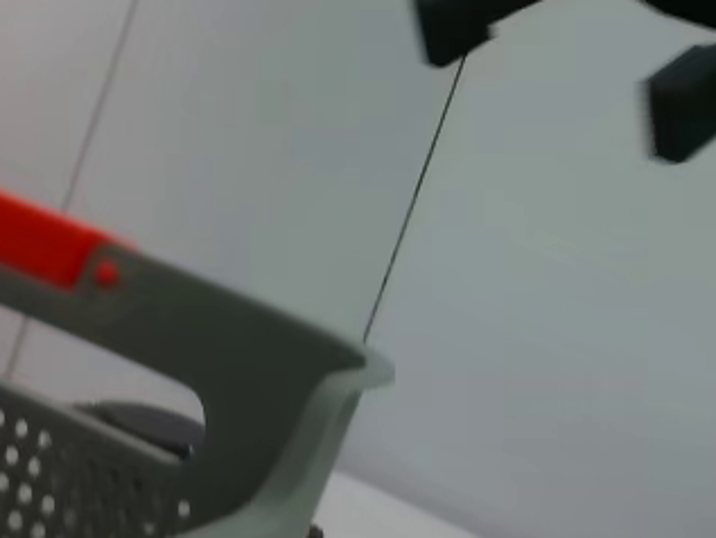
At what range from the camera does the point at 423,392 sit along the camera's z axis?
3.308ft

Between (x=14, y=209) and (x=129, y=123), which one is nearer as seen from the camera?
(x=14, y=209)

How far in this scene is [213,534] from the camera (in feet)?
1.119

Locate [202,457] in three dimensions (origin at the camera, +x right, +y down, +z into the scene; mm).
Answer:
(-51, 63, 472)

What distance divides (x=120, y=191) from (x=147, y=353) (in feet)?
0.884

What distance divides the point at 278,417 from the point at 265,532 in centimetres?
10.1

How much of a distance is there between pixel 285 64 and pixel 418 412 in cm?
29.9

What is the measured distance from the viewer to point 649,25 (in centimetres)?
94.5

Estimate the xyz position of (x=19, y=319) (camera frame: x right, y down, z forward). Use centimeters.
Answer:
(-16.4, 2.4, 69.7)

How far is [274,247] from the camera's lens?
911mm

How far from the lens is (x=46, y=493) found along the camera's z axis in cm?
49.5

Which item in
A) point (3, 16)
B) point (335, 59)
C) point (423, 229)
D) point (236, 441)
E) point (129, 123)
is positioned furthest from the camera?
point (423, 229)

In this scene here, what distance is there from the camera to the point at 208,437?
1.544ft

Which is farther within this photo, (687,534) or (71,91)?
(687,534)

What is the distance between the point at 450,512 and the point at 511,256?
0.189 m

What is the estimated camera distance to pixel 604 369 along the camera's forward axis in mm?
955

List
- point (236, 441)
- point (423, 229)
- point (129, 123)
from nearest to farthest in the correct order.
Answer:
1. point (236, 441)
2. point (129, 123)
3. point (423, 229)

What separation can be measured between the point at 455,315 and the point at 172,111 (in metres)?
0.323

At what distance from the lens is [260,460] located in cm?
46.2

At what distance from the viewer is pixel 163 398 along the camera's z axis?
0.838m

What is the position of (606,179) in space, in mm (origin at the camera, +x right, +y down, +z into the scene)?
(175, -63, 957)

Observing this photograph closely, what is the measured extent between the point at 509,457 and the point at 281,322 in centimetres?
55.1
